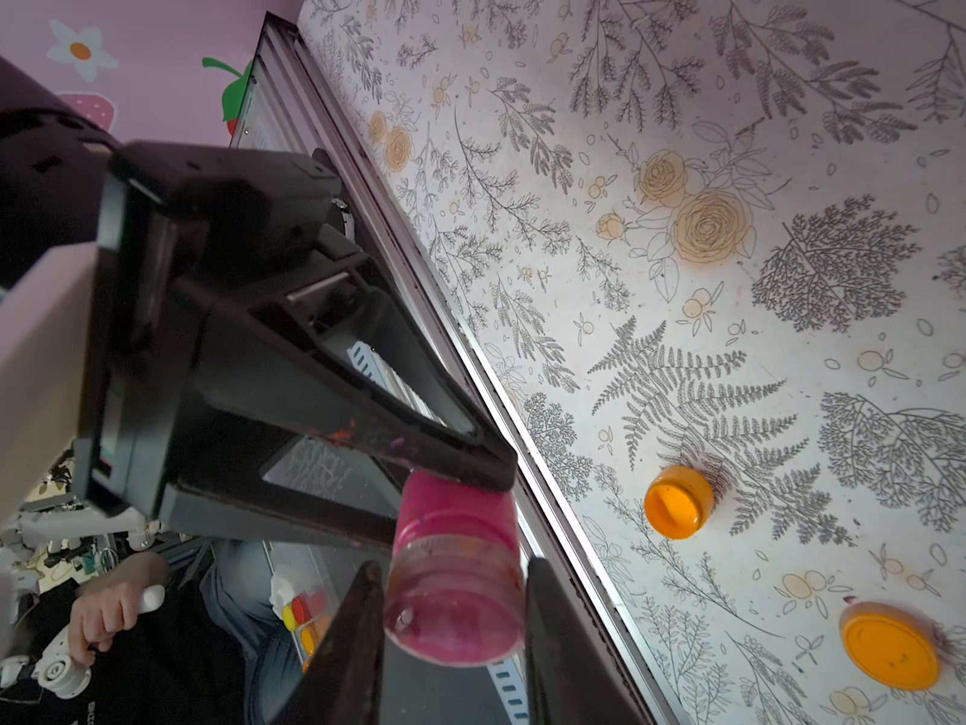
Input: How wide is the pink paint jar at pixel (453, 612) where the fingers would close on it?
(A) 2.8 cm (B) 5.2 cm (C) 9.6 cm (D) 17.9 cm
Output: A
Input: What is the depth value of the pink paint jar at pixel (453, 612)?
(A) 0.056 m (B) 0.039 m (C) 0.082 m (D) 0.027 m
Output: C
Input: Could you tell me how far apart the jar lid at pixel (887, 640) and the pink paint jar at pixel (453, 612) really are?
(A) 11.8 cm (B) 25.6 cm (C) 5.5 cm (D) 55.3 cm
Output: B
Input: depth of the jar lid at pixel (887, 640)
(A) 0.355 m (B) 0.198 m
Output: B
